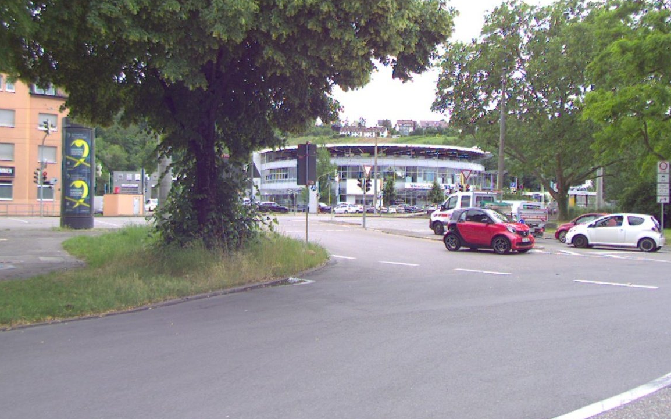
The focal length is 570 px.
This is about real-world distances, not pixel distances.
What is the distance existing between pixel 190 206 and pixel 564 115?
1463 inches

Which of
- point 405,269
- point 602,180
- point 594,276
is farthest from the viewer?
point 602,180

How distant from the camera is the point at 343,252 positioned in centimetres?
1829

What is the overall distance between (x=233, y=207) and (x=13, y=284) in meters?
5.11

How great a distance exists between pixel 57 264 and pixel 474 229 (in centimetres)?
1361

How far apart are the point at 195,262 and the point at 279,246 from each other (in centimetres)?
385

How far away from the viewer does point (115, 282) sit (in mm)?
9607

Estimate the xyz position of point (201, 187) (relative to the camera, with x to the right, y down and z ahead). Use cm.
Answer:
(-324, -50, 1351)

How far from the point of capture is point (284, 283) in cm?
1081

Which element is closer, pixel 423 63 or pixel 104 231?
pixel 423 63

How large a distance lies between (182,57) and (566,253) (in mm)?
12924

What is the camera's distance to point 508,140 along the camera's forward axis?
5285 centimetres

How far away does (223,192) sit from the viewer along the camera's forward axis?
13791 millimetres

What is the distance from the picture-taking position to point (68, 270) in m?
11.1

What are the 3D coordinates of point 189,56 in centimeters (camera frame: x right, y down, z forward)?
(-280, -282, 1067)

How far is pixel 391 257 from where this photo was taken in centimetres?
1624

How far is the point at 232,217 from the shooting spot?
13932 mm

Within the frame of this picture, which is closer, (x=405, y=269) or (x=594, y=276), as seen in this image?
(x=594, y=276)

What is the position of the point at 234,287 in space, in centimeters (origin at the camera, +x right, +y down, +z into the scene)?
(-188, 138, 1046)

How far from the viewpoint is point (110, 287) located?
30.3 feet

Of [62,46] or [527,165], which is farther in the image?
[527,165]

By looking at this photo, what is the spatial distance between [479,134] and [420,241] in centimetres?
2829

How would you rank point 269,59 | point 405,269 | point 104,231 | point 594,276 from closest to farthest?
1. point 269,59
2. point 594,276
3. point 405,269
4. point 104,231
